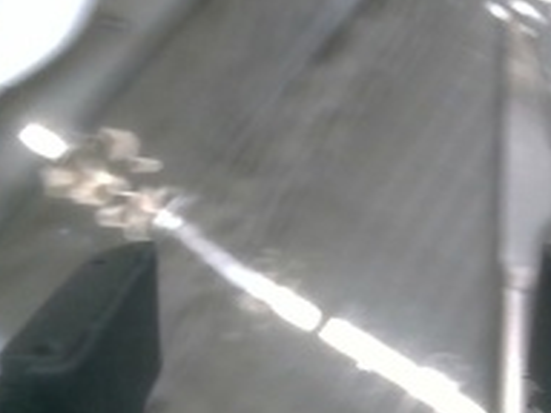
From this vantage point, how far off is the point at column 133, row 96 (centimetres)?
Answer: It's about 26.1 centimetres away.
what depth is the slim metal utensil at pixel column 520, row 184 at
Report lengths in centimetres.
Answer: Roughly 23.4 centimetres.
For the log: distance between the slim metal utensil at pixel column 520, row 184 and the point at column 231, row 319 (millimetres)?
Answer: I get 119 millimetres.
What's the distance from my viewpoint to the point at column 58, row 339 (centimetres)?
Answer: Roughly 7.1 centimetres.
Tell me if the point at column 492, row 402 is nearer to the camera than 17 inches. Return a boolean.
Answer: true
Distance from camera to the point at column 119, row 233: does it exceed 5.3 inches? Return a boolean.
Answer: true
